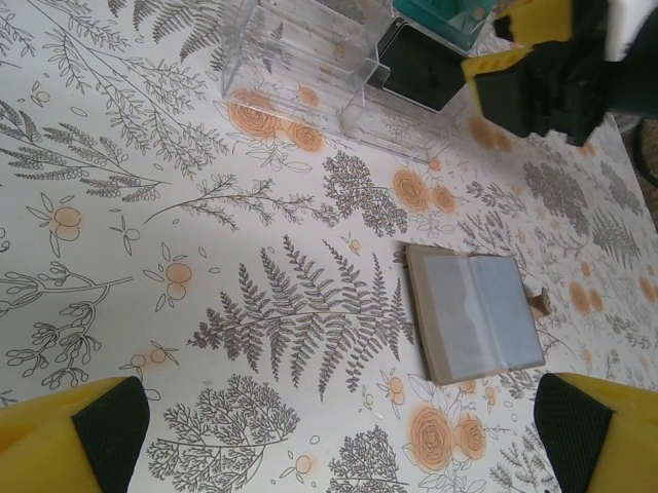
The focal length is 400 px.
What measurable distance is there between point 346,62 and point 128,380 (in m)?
0.339

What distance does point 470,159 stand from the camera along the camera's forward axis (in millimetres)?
423

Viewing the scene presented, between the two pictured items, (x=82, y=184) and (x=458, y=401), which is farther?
(x=458, y=401)

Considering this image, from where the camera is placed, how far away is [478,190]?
0.410m

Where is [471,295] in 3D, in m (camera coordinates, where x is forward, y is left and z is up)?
(0.321, -0.112, -0.039)

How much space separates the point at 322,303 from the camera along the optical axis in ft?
0.838

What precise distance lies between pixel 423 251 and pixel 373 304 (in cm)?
6.7

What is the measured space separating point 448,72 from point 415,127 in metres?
0.068

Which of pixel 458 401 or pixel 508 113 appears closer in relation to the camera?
pixel 508 113

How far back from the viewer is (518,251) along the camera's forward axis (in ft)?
1.351

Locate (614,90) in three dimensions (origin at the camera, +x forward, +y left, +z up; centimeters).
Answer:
(23.1, -16.4, 9.1)

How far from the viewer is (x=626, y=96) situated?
0.227 meters

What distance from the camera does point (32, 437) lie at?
0.213 ft

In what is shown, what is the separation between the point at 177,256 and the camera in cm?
21.4

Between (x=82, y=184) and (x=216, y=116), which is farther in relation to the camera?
(x=216, y=116)

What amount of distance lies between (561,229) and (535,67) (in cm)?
31.2

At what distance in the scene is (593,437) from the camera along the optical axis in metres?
0.073

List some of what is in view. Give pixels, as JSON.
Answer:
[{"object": "acrylic stand", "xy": [308, 72]}]
